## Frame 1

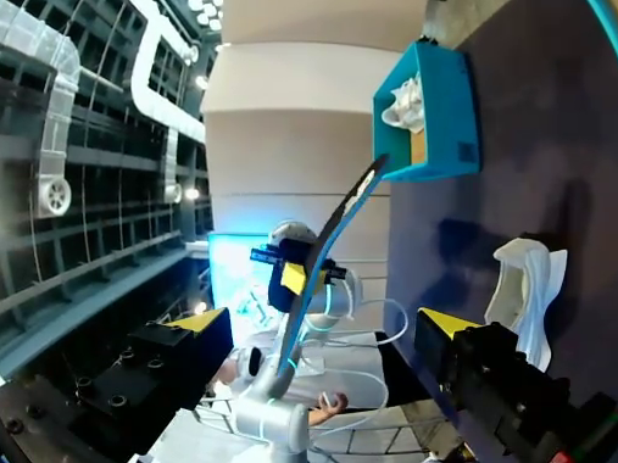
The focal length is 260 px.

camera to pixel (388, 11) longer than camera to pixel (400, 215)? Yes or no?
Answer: yes
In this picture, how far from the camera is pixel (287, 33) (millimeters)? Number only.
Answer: 1697
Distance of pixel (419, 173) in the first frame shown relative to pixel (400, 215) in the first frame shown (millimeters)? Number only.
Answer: 380
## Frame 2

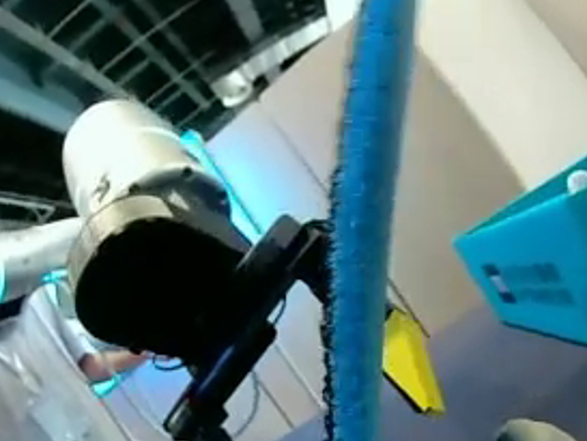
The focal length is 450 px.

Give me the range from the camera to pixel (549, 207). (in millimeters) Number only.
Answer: 302
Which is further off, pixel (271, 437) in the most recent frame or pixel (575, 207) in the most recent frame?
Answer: pixel (271, 437) in the most recent frame
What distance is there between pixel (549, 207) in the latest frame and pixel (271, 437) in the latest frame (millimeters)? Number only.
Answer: 2064
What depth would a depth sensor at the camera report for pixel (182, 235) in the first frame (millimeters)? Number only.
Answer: 6478
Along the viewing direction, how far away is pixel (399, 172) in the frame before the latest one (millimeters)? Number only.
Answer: 587
